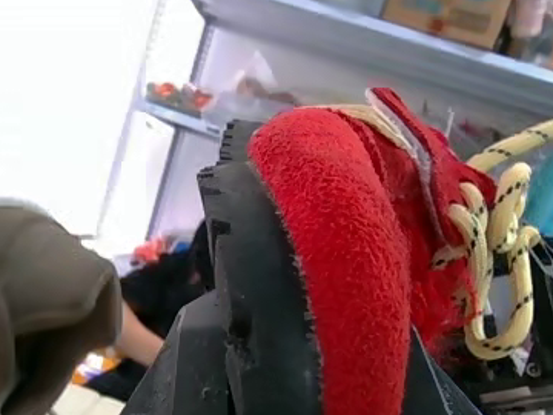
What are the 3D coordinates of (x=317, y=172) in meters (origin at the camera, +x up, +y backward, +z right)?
(0.004, -0.072, 0.005)

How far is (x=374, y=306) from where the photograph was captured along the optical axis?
62 millimetres

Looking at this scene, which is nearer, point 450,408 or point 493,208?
point 450,408

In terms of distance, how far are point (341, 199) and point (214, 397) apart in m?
0.03

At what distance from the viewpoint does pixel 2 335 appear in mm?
146

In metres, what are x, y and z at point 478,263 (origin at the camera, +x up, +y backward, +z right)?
(-0.010, -0.110, 0.036)

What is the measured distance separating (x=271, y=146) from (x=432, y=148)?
4.2cm

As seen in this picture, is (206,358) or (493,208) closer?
(206,358)

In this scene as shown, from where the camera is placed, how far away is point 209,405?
63 millimetres

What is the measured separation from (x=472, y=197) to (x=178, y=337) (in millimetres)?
64

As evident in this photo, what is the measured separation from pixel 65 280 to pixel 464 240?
14.5 centimetres

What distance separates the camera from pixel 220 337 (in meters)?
0.07

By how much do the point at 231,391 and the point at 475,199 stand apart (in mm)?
68

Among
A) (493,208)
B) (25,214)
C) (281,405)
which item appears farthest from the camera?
(25,214)

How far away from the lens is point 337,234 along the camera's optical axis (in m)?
0.07

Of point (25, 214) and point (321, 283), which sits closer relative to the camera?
point (321, 283)

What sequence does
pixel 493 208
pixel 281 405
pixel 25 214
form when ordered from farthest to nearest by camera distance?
pixel 25 214 > pixel 493 208 > pixel 281 405

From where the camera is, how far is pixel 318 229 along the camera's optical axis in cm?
6.6

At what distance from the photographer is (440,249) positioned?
105mm

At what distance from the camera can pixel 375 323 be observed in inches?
2.41

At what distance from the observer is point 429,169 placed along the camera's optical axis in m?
0.11

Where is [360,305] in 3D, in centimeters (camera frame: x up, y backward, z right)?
(-1.0, -6.1, 0.8)

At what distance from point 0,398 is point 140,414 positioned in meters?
0.18
